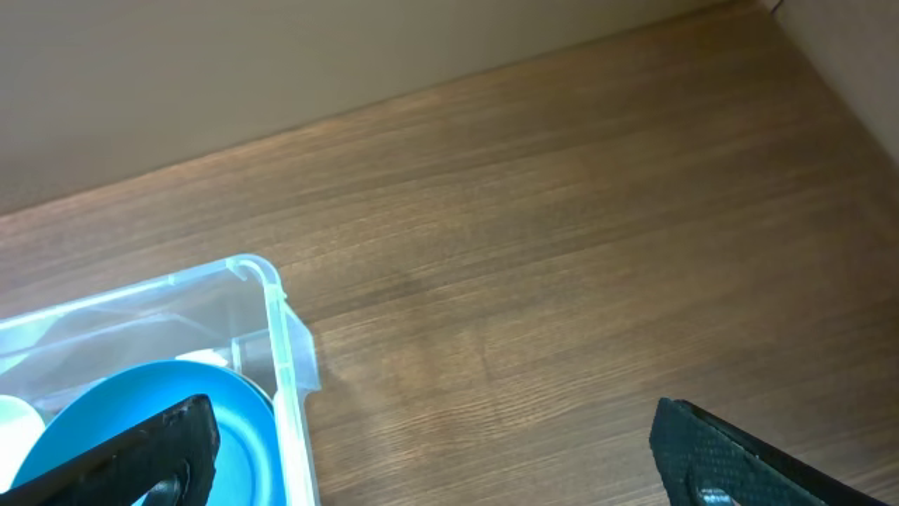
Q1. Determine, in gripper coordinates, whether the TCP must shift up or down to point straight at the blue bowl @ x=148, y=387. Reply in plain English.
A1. For pointing at the blue bowl @ x=148, y=387, the required vertical shift in the gripper's frame is down.

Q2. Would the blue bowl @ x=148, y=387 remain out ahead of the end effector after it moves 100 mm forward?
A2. Yep

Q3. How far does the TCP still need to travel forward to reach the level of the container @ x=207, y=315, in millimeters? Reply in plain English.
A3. Something like 242 mm.

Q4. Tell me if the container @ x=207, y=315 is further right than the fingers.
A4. Nope

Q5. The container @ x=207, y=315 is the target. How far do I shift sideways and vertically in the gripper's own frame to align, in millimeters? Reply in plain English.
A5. To center the container @ x=207, y=315 on the tool axis, the gripper moves 196 mm to the left and 130 mm down.

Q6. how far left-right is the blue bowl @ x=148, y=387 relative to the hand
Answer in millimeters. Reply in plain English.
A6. Roughly 245 mm to the left for the blue bowl @ x=148, y=387.

